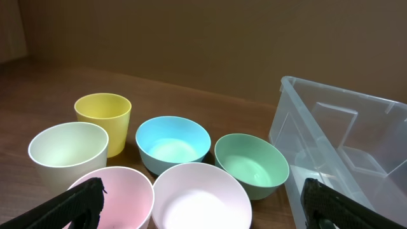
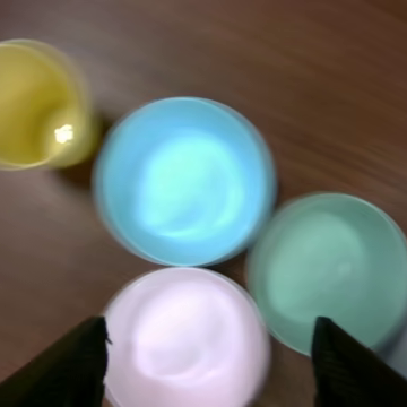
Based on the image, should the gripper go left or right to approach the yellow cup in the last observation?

left

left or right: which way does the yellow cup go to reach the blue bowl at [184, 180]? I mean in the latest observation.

right

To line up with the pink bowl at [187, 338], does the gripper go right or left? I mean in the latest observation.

left

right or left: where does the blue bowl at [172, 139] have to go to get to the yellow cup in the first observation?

left

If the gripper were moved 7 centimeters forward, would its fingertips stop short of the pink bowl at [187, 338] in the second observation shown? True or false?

true

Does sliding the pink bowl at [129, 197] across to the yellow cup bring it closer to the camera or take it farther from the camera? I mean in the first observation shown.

farther

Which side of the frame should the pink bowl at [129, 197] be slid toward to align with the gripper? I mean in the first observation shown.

right

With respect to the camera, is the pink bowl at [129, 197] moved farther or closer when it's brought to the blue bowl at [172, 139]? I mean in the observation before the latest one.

farther

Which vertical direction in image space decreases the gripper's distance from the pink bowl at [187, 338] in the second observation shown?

down

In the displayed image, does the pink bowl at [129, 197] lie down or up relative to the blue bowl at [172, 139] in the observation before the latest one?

down

